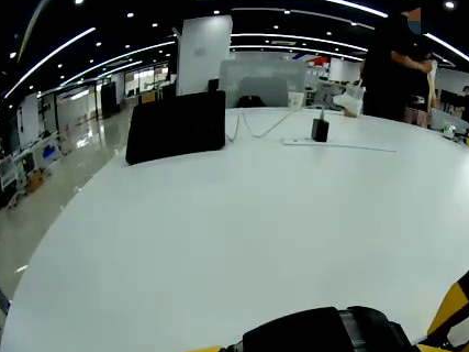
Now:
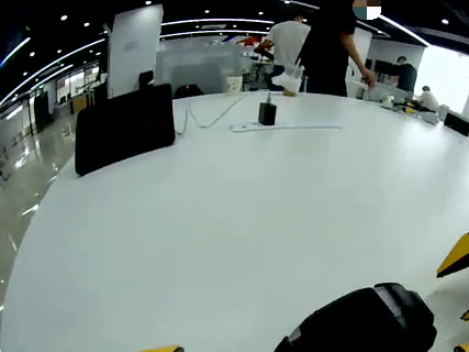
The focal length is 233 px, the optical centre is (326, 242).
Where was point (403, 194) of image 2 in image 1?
[447, 225]
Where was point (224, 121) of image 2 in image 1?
[276, 133]
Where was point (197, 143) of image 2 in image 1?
[246, 151]
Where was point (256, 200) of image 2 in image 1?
[286, 212]
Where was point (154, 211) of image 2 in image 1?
[186, 207]
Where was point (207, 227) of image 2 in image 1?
[230, 229]
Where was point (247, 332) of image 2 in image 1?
[234, 338]
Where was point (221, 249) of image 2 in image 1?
[237, 252]
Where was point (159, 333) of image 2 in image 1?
[154, 316]
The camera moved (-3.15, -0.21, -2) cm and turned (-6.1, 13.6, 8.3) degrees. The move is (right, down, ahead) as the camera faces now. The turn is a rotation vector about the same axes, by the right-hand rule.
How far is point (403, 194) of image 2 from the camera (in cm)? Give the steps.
Match in image 1: (447, 225)
Lens distortion: too large to triangulate
Estimated depth ≈ 36.5 cm
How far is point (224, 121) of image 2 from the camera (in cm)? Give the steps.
Match in image 1: (276, 133)
Lens distortion: too large to triangulate
Estimated depth ≈ 47.7 cm
